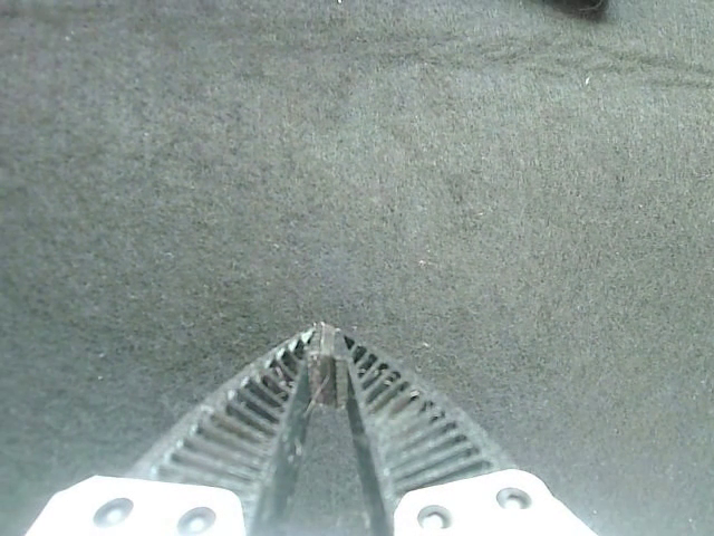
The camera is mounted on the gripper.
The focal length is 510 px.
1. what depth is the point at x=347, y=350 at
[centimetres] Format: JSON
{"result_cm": 12.0}
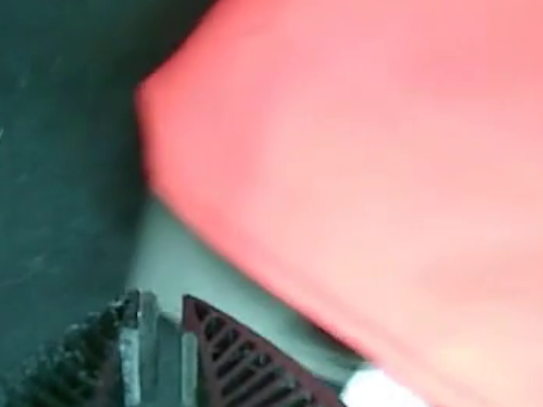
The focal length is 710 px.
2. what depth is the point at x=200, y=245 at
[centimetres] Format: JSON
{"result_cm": 18.2}
